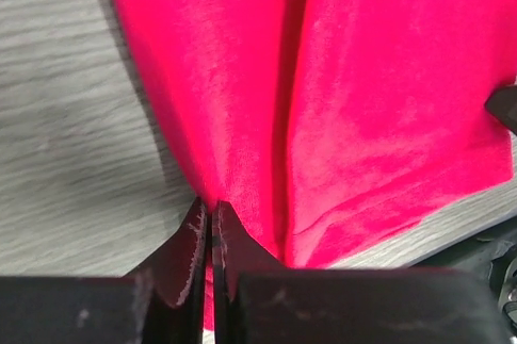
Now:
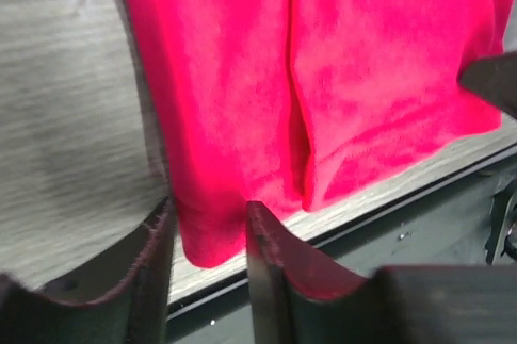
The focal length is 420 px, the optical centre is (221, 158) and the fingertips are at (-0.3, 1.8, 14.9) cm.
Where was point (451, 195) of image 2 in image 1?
[449, 262]
